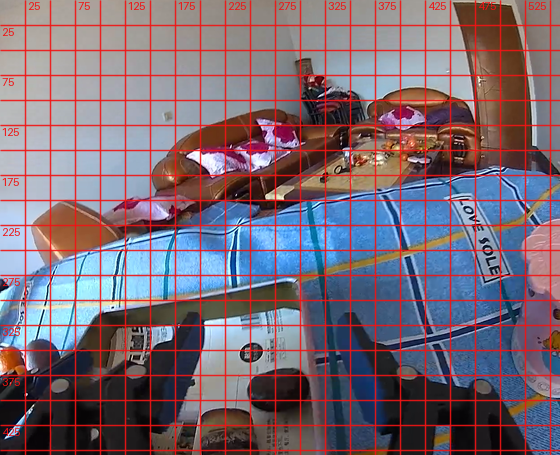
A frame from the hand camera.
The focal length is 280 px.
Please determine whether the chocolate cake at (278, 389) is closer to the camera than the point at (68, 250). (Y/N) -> Y
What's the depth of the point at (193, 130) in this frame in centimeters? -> 266
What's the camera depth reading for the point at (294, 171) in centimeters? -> 241
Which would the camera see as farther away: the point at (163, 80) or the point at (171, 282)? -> point at (163, 80)
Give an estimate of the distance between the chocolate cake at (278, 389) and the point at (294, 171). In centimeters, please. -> 235
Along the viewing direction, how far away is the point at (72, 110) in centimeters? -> 167
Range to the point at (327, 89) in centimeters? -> 347
